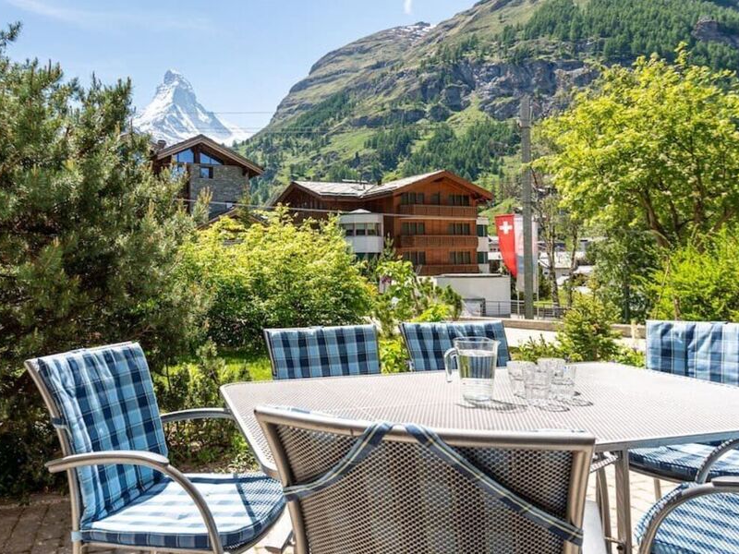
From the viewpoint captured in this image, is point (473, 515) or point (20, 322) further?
point (20, 322)

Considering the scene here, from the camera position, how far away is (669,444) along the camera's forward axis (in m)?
1.51

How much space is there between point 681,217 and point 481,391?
1393cm

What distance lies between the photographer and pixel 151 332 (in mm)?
3639

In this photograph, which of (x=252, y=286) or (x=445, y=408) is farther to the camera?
(x=252, y=286)

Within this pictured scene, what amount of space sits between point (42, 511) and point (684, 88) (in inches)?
559

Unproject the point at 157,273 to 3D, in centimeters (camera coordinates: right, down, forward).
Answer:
(-127, -2, 347)

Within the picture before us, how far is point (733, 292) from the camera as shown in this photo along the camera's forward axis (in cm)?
617

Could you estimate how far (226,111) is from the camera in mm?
66476

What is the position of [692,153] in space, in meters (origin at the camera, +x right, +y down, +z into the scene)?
(6.81, -2.61, 12.97)

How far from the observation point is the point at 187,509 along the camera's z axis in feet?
6.47

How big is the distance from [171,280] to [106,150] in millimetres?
893

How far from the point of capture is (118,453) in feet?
5.65

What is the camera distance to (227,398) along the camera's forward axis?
2.09 meters

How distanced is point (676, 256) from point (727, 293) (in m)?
1.96

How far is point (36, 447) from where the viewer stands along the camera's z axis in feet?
10.7

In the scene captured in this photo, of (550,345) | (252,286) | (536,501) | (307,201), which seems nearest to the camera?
(536,501)

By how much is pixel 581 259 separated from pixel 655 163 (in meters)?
21.3

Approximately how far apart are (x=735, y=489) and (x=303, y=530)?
1.03m

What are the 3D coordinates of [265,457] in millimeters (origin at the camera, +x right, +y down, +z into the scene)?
(-258, 447, 1454)

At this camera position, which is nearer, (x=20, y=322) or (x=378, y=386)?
(x=378, y=386)

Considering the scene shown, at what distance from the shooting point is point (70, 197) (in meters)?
3.06

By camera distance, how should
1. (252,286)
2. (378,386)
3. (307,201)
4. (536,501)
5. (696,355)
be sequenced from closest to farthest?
(536,501) → (378,386) → (696,355) → (252,286) → (307,201)
